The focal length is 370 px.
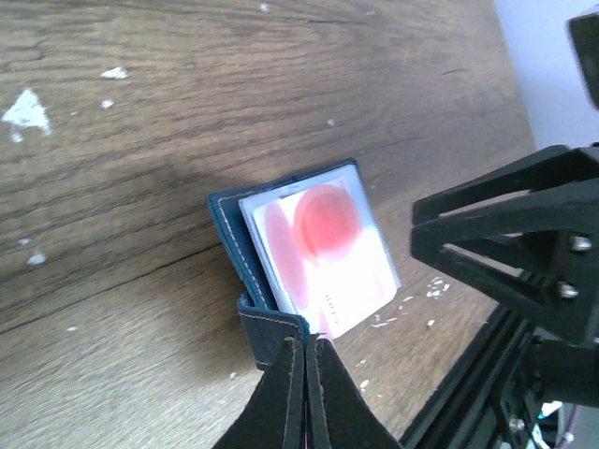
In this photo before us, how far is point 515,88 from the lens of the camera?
1.747ft

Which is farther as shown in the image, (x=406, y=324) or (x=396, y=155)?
(x=396, y=155)

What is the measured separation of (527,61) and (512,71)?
5.8cm

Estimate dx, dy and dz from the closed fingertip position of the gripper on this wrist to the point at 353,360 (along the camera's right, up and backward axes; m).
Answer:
(0.032, -0.052, -0.144)

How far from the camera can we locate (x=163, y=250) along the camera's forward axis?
17.2 cm

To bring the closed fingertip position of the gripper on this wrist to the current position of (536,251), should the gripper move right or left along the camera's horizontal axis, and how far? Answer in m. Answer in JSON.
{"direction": "right", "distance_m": 0.116}

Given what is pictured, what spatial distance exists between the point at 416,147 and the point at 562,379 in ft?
0.903

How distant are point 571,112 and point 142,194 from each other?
25.07 inches

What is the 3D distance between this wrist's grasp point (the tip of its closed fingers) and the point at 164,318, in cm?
9.7

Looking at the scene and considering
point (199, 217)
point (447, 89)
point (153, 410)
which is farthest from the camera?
point (447, 89)

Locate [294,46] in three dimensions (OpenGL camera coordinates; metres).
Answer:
(-0.006, 0.124, -0.249)

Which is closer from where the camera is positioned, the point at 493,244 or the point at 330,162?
the point at 493,244

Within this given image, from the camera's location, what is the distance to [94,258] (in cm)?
15.3

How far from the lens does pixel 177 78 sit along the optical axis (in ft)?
0.623

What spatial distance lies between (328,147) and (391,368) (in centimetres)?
16.4

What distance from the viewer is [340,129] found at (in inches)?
10.49

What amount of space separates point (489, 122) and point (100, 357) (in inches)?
18.46

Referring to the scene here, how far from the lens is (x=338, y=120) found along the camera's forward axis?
267 millimetres

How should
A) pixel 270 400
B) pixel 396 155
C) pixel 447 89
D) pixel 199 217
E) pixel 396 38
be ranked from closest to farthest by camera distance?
1. pixel 270 400
2. pixel 199 217
3. pixel 396 155
4. pixel 396 38
5. pixel 447 89

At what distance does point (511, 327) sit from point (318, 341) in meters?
0.377

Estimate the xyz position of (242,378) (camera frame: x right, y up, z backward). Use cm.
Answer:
(-3.1, -7.7, -18.7)

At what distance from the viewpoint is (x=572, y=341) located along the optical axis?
0.143 metres

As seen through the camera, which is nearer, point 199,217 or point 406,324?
point 199,217

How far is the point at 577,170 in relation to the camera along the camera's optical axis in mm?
169

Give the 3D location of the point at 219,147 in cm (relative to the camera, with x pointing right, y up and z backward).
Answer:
(-4.6, 4.4, -20.0)

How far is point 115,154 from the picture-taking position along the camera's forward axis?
0.540 feet

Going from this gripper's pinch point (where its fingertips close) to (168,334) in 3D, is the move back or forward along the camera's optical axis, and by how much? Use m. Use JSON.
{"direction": "forward", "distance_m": 0.072}
